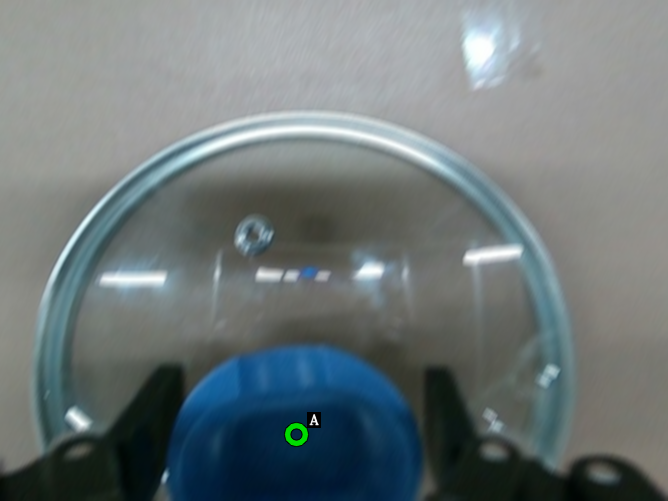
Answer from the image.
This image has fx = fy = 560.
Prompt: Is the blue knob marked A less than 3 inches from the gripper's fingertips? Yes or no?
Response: Yes.

